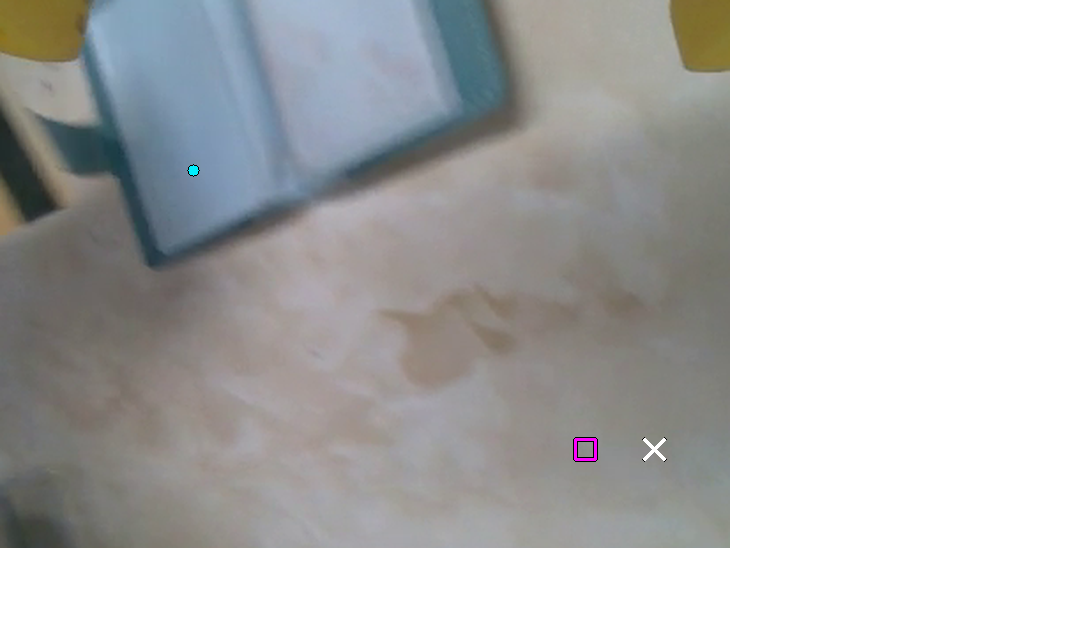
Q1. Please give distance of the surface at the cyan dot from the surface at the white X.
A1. Straight line: 177 millimeters.

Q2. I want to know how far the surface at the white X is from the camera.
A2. That's 176 millimeters.

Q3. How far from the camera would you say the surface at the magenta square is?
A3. Roughly 186 millimeters.

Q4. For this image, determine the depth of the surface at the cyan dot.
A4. Roughly 253 millimeters.

